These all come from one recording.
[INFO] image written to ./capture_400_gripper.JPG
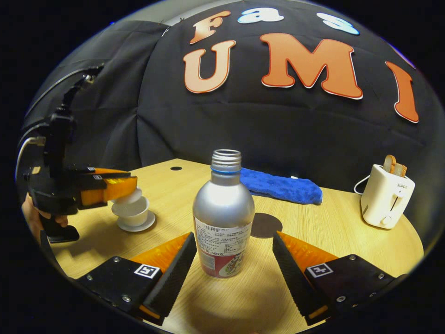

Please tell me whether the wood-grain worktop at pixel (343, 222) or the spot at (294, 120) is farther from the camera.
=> The spot at (294, 120)
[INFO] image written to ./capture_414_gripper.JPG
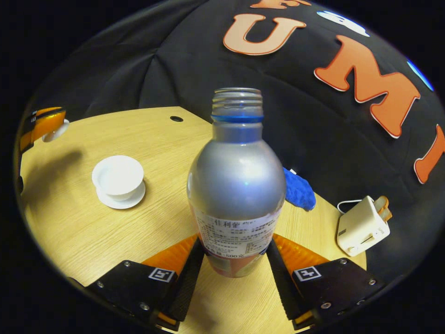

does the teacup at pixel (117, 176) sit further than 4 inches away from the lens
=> Yes
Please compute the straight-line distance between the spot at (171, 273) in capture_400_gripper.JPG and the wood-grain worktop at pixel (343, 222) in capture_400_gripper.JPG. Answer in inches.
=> 16.1 inches
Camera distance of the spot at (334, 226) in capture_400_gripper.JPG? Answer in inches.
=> 10.2 inches
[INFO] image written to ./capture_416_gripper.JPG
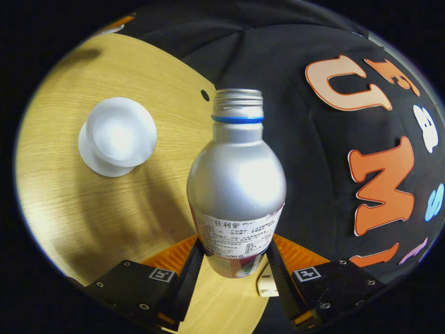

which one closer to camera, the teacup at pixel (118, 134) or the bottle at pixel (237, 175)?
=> The bottle
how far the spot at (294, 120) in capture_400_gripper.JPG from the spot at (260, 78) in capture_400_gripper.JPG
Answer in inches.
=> 8.4 inches
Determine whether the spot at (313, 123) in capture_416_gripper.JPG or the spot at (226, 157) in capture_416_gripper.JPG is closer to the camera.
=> The spot at (226, 157) in capture_416_gripper.JPG
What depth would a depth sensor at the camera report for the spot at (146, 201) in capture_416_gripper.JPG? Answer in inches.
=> 8.2 inches
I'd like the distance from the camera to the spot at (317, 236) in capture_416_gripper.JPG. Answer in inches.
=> 16.8 inches
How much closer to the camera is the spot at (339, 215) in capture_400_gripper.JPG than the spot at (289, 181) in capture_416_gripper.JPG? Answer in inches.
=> 7.0 inches
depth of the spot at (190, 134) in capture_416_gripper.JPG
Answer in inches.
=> 14.1 inches
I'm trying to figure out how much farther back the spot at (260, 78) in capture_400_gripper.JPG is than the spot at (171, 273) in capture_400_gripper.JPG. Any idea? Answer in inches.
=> 14.4 inches
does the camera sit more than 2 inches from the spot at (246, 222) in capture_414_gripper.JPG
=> Yes
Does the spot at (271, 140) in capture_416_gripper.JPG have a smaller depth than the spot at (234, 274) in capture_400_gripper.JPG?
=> No
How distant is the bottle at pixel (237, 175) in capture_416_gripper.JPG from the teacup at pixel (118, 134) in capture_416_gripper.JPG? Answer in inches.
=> 7.5 inches
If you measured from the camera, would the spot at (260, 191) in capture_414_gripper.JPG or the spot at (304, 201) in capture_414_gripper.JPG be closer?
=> The spot at (260, 191) in capture_414_gripper.JPG
